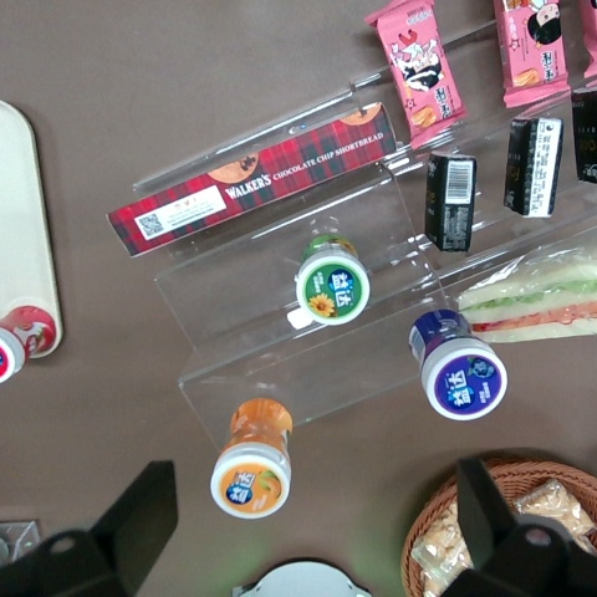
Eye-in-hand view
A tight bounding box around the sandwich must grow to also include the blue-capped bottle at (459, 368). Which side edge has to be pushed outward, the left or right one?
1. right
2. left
2. left
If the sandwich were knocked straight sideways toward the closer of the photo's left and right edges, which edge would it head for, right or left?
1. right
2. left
1. right
